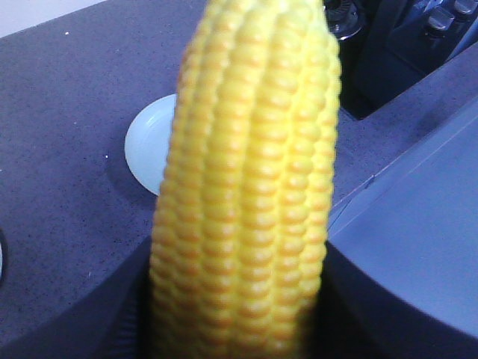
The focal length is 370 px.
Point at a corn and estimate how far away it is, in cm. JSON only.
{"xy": [237, 250], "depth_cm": 8.3}
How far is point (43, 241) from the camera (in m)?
0.47
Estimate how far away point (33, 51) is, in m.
0.66
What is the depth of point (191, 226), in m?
0.08
